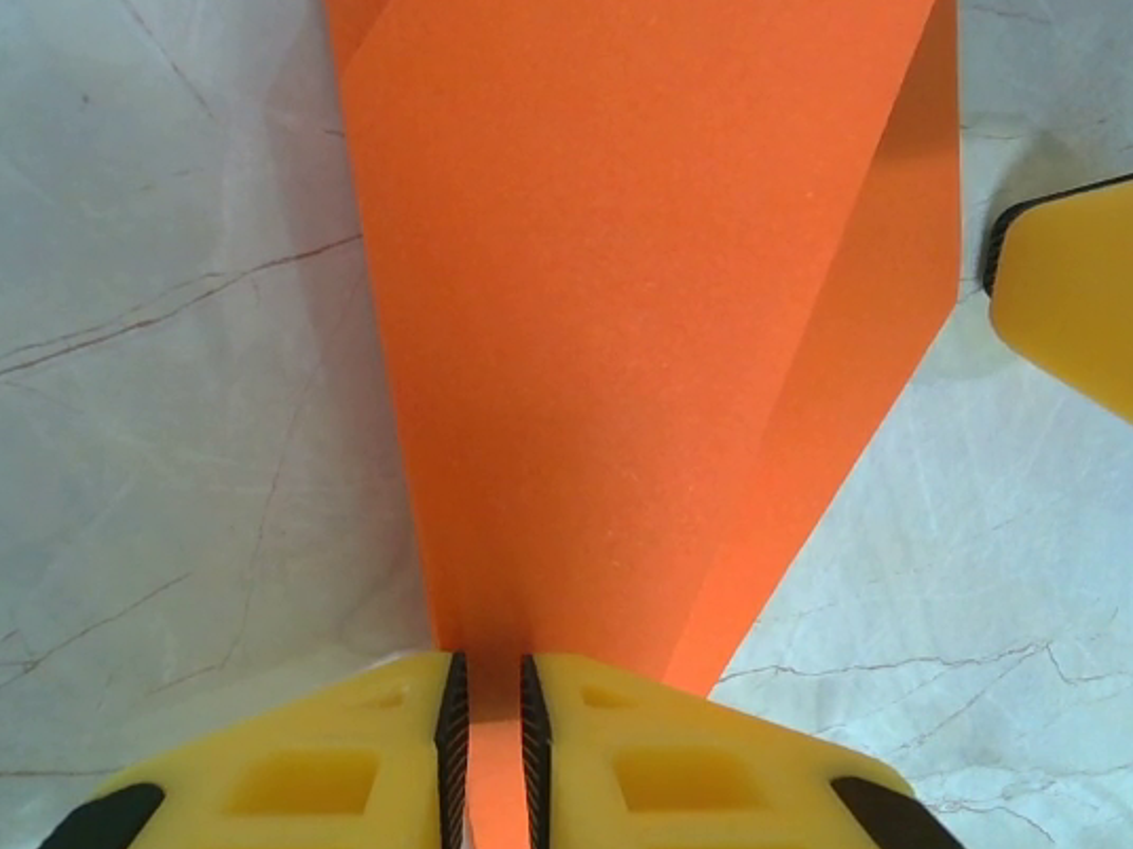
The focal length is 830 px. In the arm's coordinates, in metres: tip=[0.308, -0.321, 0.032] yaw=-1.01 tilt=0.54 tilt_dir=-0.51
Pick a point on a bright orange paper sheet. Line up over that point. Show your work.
Bright orange paper sheet: at (660, 231)
Going straight down, the gripper lands at: (463, 661)
Error right in the picture ≈ 0.027 m
Error up in the picture ≈ 0.050 m
Picture right, in the arm's axes = (cos(yaw), sin(yaw)) = (cos(-1.01), sin(-1.01)) = (0.532, -0.847)
Picture up, in the arm's axes = (-sin(yaw), cos(yaw)) = (0.847, 0.532)
Move = error right × picture right + error up × picture up = 0.027 × (0.532, -0.847) + 0.050 × (0.847, 0.532) = (0.057, 0.004) m
Goal = tip + move = (0.308, -0.321) + (0.057, 0.004) = (0.365, -0.317) m
Distance to move = √(0.057² + 0.004²) = 0.057 m
Lined up before moving (within 0.02 m)? 0.057 ≥ 0.02, so no
